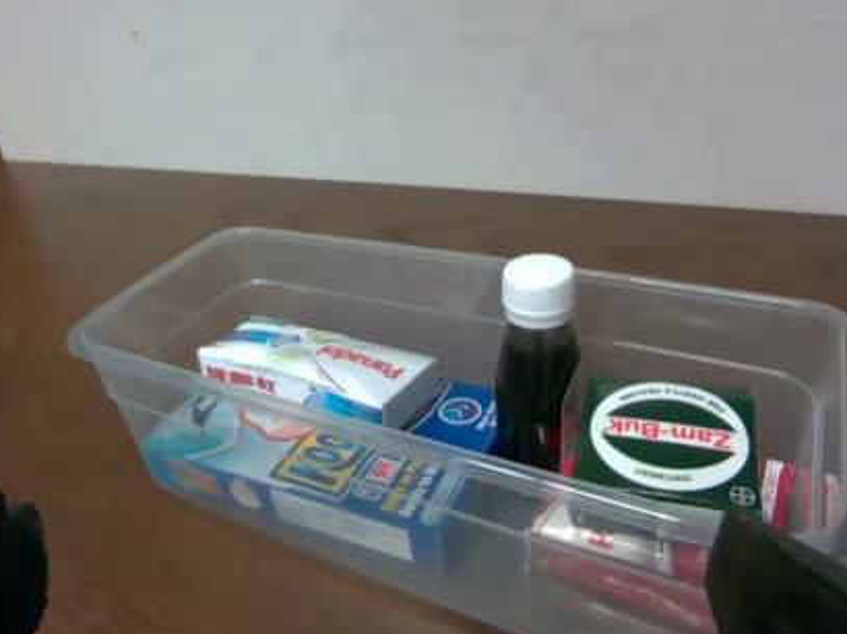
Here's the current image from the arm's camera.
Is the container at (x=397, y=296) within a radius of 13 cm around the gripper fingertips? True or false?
false
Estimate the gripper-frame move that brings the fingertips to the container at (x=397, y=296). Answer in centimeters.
right: 1.0 cm, down: 6.9 cm, forward: 26.3 cm
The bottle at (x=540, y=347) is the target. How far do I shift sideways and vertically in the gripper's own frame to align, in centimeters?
right: 6.7 cm, down: 5.6 cm
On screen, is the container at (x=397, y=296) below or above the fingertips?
above
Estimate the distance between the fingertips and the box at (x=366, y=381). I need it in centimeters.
around 22.6 cm
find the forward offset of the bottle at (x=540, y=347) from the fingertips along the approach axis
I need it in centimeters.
around 17.6 cm
